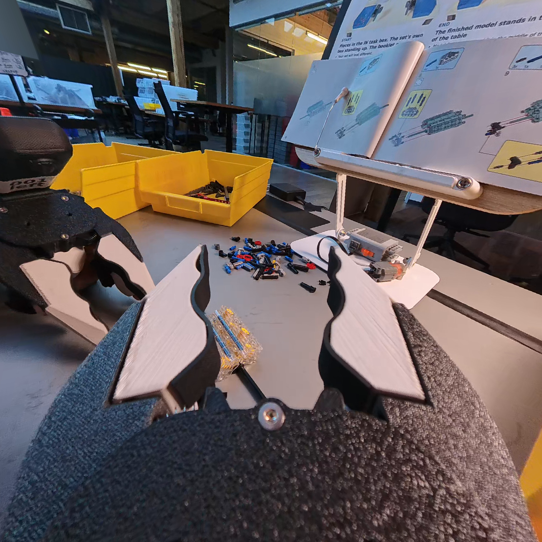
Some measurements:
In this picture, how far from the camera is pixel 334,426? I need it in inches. 2.0 in
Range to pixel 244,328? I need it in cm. 23.0 cm
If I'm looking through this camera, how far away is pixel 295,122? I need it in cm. 39.0 cm
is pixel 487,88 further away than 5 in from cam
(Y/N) Y
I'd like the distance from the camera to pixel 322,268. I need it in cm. 37.5 cm
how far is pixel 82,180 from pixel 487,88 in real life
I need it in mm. 540 mm
